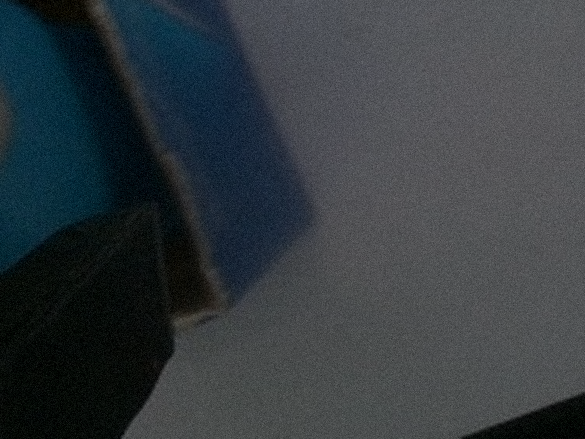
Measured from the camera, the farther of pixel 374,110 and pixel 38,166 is pixel 374,110.
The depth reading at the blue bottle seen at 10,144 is 7 inches.
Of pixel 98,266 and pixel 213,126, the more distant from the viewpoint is pixel 213,126.
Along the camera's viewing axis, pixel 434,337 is 14 inches out.
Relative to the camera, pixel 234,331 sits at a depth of 15 inches.
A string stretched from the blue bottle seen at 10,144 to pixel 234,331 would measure 8 inches.
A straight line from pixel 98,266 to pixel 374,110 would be 11 inches long.
